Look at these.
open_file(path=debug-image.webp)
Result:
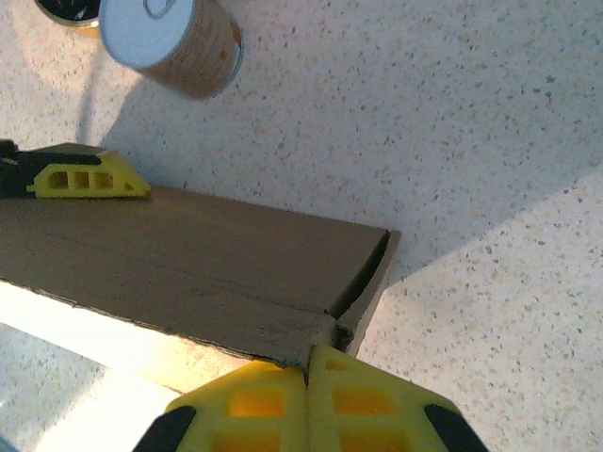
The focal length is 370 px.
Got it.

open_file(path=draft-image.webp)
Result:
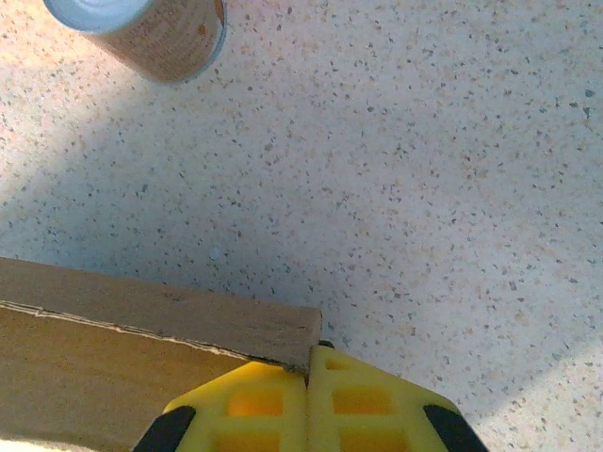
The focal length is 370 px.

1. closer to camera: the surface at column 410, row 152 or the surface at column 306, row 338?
Comparing the surface at column 410, row 152 and the surface at column 306, row 338, the smaller distance from the camera belongs to the surface at column 306, row 338.
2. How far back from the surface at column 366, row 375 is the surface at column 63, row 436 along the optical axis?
Along the viewing axis, the surface at column 63, row 436 lies beyond the surface at column 366, row 375 by 5.1 cm.
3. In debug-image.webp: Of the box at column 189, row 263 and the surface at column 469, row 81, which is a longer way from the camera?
Comparing the surface at column 469, row 81 and the box at column 189, row 263, the more distant object is the surface at column 469, row 81.
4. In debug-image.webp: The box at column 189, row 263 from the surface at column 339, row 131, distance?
The distance of the box at column 189, row 263 from the surface at column 339, row 131 is about 16.0 cm.
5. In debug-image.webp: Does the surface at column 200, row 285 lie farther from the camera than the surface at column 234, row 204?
no
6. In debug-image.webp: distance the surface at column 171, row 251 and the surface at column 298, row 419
The real-world distance between the surface at column 171, row 251 and the surface at column 298, row 419 is approximately 9.9 cm.
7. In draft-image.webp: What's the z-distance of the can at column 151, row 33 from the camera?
The can at column 151, row 33 lies at roughly 18.5 cm from the camera.
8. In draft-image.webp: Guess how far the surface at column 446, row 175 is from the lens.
Along the camera's viewing axis, the surface at column 446, row 175 is 19.9 cm out.
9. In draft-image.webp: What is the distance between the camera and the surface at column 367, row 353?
The picture puts the surface at column 367, row 353 at a depth of 20.4 cm.
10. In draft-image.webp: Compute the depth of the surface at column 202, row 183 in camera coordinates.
The surface at column 202, row 183 lies at roughly 22.8 cm from the camera.
